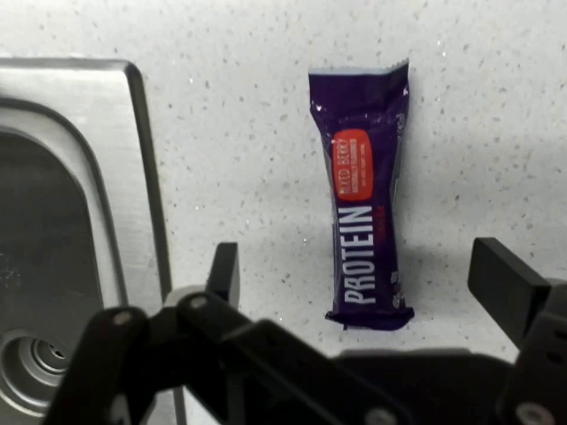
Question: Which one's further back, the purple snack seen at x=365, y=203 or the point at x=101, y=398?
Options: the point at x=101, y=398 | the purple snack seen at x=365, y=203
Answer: the purple snack seen at x=365, y=203

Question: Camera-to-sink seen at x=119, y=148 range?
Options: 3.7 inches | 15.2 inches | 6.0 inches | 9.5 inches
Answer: 9.5 inches

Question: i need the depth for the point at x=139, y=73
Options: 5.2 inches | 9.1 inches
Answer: 9.1 inches

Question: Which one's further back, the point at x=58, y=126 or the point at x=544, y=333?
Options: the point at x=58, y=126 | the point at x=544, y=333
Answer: the point at x=58, y=126

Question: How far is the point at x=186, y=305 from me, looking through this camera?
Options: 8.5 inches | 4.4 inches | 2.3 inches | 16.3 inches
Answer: 4.4 inches

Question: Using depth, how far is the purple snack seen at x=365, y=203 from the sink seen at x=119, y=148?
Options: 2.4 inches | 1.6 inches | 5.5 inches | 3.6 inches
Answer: 5.5 inches

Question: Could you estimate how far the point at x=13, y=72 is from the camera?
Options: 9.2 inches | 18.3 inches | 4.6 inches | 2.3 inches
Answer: 9.2 inches

